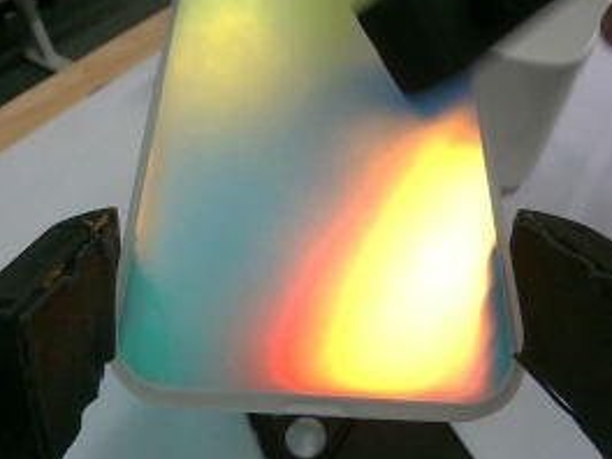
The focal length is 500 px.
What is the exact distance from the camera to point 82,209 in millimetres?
332

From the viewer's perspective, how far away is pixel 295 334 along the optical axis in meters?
0.084

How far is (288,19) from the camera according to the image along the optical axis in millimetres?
130

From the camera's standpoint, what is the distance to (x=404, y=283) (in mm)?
88

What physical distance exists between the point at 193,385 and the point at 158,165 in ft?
0.142

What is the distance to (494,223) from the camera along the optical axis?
9.3 centimetres

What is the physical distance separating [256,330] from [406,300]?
26 millimetres

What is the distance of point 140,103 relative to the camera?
0.416 meters

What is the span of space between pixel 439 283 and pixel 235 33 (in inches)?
3.15

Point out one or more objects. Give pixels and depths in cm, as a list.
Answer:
- rainbow phone case (321,212): 9.3 cm

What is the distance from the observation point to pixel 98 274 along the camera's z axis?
3.04 inches

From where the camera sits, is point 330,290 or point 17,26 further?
point 17,26

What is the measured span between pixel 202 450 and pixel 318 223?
0.570 ft

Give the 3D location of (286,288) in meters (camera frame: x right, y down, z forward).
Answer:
(-0.004, 0.010, 0.087)

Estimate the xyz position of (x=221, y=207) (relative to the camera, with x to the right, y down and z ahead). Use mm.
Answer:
(-16, -4, 93)

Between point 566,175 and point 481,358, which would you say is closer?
point 481,358

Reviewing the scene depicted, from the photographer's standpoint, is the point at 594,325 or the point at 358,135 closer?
the point at 594,325

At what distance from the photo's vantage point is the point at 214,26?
127mm
